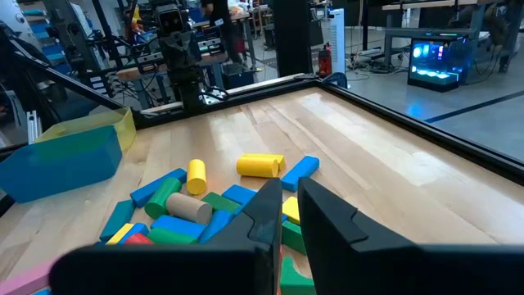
Query: Looking at a see-through print of this image from the printed side, is the green block at (x=291, y=232) to the left or right of the long blue block at (x=141, y=196)?
(A) right (B) left
Result: (A) right
Query: From the camera's viewpoint, should the green block at (x=291, y=232) be moved left or right to close the sideways gap to the long blue block at (x=141, y=196)?
(A) right (B) left
Result: (B) left
